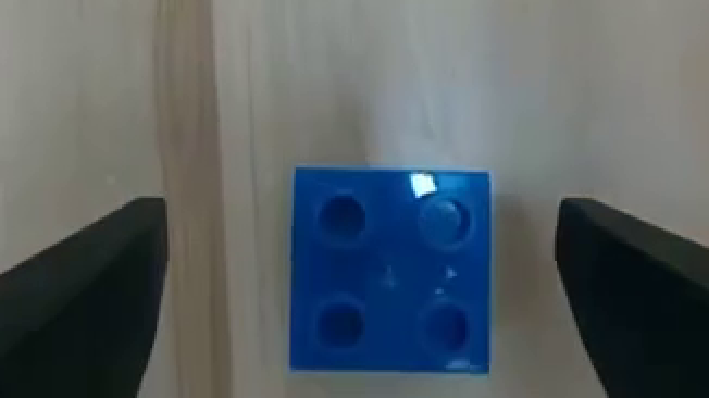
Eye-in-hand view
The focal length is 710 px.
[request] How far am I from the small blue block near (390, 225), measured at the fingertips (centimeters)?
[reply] Roughly 0.4 cm
